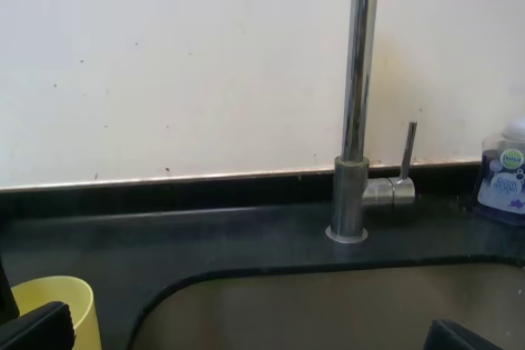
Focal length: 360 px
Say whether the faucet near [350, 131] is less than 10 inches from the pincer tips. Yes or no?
No.
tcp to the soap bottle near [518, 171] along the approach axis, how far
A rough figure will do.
Ignoring sideways offset, the soap bottle near [518, 171] is ahead of the fingertips along the tool axis by 31 centimetres.
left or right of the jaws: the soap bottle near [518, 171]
Horizontally, the soap bottle near [518, 171] is offset from the gripper to the right.
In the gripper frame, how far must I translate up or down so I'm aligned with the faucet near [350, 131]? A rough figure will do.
The gripper's vertical error to the faucet near [350, 131], expressed in its own frame, is 4 centimetres down.
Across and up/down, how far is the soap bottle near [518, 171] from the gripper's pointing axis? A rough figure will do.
The in-plane displacement from the gripper axis to the soap bottle near [518, 171] amounts to 30 centimetres right and 9 centimetres down.
